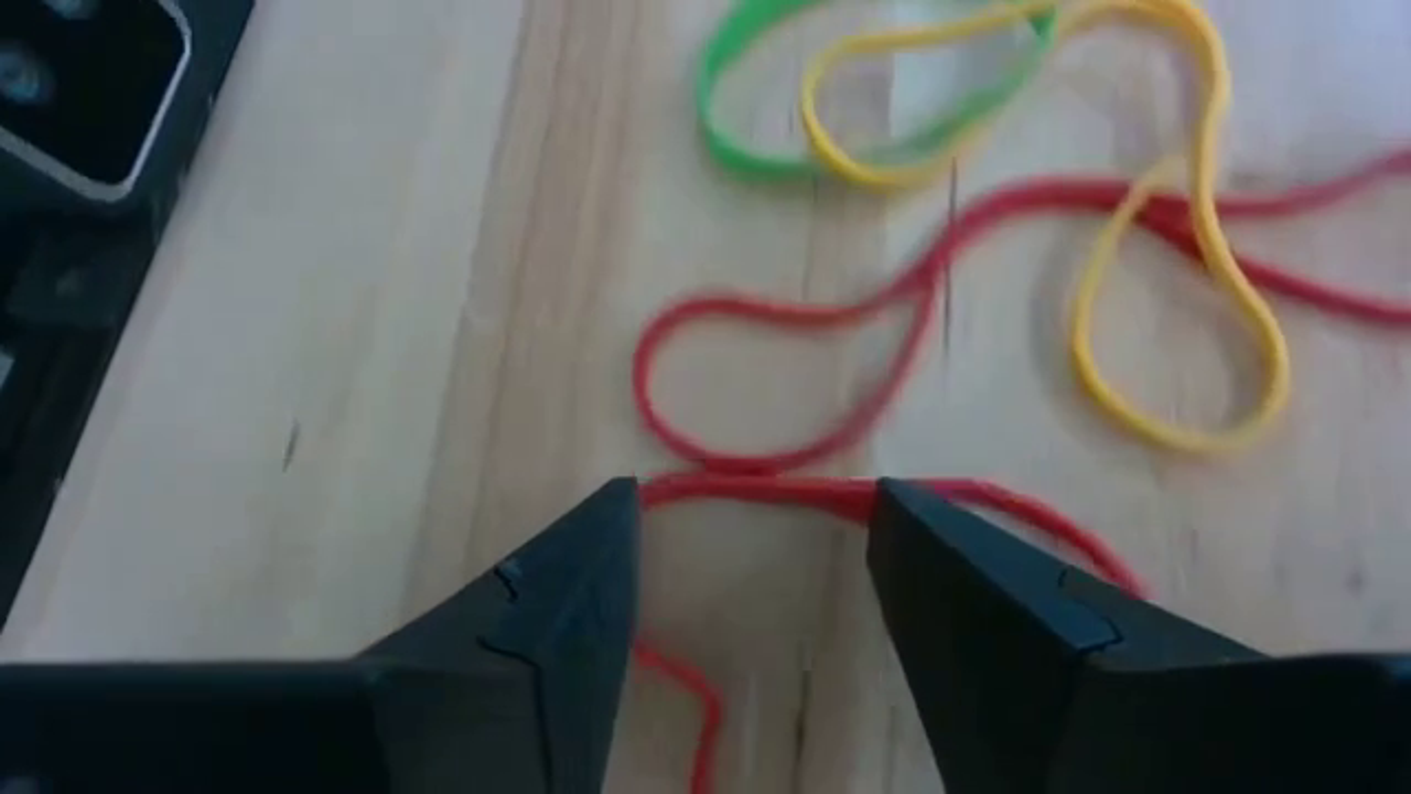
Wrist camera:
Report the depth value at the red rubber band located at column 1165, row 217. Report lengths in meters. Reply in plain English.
Its depth is about 0.107 m.
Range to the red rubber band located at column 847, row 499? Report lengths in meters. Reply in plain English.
Somewhere near 0.101 m.
